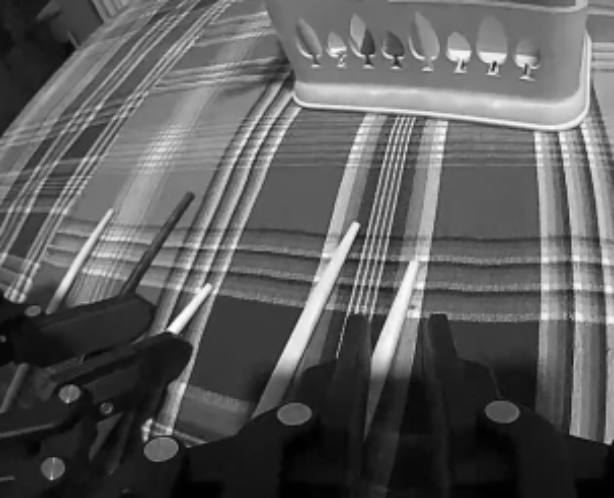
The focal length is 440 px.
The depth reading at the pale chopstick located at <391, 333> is 5 in.
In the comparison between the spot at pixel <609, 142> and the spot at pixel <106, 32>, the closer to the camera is the spot at pixel <609, 142>.
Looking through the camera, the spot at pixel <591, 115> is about 6 in away.
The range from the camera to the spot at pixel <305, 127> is 8 in.
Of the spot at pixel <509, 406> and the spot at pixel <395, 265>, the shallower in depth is the spot at pixel <509, 406>.
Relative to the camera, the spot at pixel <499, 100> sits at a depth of 6 in.
